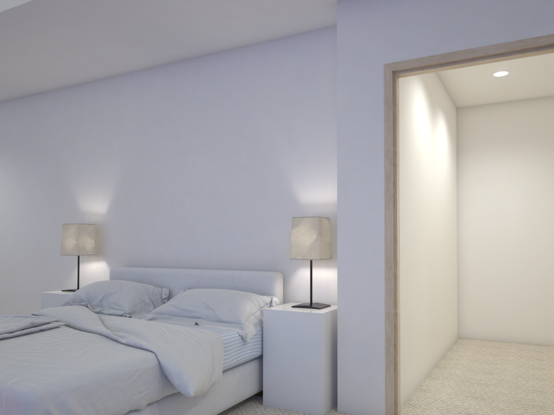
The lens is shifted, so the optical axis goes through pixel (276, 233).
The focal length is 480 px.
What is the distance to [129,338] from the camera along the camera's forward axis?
7.66 ft

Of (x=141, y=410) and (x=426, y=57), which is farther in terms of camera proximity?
(x=426, y=57)

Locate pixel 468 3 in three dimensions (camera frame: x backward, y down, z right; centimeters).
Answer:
(-258, -124, 103)

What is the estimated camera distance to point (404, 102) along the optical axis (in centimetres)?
311

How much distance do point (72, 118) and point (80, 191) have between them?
707 millimetres

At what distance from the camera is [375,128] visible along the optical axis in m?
2.80

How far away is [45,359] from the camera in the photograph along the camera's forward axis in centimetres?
203

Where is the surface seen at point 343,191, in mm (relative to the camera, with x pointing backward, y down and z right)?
(-2891, -255, 400)

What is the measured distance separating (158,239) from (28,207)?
173cm

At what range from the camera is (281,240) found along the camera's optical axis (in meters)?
3.42

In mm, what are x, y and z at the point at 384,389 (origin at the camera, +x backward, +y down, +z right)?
(-2745, 896, 618)

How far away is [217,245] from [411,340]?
5.16 feet

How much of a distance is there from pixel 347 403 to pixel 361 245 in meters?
0.95

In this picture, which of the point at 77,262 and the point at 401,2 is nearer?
the point at 401,2

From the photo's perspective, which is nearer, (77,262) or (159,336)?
(159,336)

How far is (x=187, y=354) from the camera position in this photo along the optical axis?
2.29 m

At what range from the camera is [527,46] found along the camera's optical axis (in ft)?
7.98

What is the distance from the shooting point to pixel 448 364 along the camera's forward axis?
402 centimetres

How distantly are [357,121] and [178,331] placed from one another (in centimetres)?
159

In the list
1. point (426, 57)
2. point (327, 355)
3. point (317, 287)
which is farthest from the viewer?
point (317, 287)

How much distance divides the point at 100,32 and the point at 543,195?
14.2 feet

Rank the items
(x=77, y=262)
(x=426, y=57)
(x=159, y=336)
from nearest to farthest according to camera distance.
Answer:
1. (x=159, y=336)
2. (x=426, y=57)
3. (x=77, y=262)

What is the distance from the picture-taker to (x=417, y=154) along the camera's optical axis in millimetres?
3459
